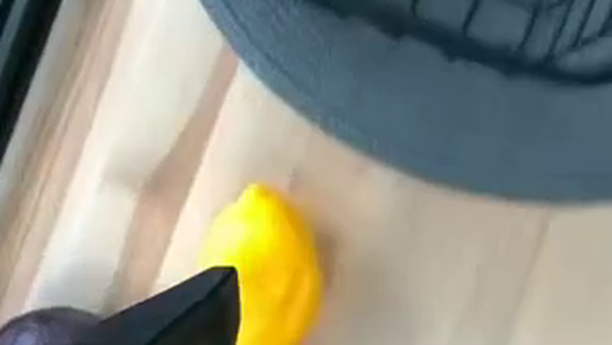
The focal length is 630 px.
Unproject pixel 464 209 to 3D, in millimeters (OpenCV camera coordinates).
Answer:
(70, 16, 268)

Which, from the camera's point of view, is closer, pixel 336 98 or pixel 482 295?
pixel 482 295

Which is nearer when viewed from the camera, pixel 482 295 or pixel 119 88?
pixel 482 295

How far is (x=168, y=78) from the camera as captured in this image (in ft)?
1.013

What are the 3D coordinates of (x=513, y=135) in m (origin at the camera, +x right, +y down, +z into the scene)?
(0.090, -0.016, 0.263)

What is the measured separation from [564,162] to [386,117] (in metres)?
0.079

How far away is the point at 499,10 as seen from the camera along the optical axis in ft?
0.881

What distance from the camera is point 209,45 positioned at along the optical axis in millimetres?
304

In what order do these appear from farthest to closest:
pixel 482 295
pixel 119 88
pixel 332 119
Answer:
pixel 119 88 > pixel 332 119 > pixel 482 295

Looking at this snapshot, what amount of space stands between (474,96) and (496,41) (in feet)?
0.084

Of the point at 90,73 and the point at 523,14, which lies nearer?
the point at 523,14

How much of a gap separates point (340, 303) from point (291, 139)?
0.252 feet

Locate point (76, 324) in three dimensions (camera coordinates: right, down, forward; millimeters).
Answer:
(-90, 61, 267)

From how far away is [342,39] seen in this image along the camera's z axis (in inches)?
11.28

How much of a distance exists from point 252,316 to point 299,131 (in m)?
0.087

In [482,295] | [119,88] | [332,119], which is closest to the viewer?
[482,295]

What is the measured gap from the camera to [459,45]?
0.891 feet

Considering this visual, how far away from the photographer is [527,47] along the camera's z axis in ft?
0.867

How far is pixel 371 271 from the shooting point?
277 mm

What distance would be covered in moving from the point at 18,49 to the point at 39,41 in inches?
0.44

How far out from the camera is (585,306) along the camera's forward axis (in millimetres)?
252

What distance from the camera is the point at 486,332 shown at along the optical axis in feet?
0.860

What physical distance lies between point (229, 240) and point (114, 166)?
0.087 meters
